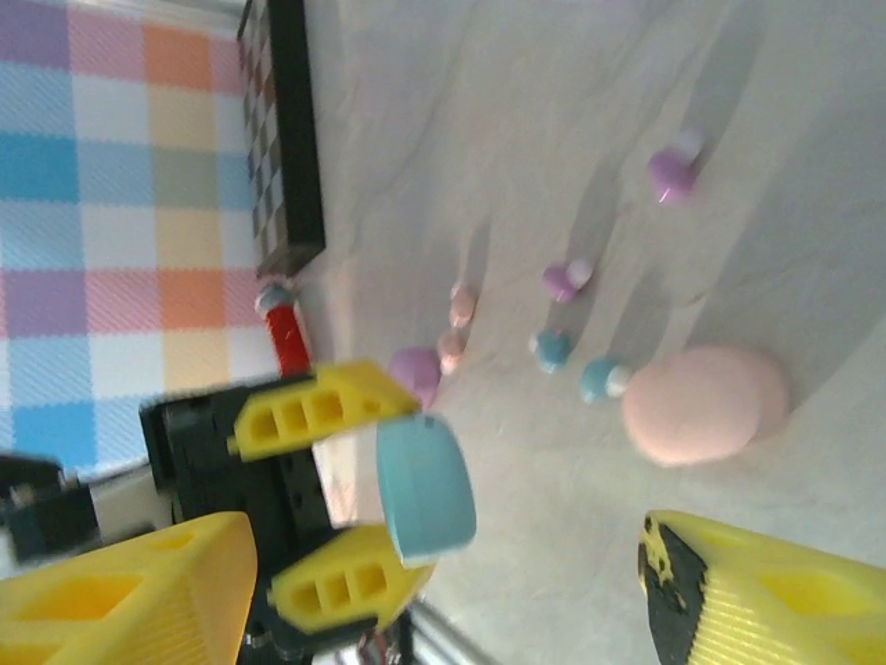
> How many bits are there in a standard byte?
Eight bits
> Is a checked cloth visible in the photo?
Yes, it is.
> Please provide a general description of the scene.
Yellow and black grippers are positioned over a pale, marbled surface, and one of them is next to a light blue rounded object. Several small purple, blue and pink items lie on the surface near a larger pink object. A multicoloured checked cloth and a dark-edged item with a checkered face appear on the left.
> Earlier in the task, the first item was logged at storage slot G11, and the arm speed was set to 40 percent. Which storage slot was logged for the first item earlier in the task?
Slot G11
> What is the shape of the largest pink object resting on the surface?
The pink object has a rounded, oval shape.
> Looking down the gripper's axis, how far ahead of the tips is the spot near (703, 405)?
Around 95 millimeters.
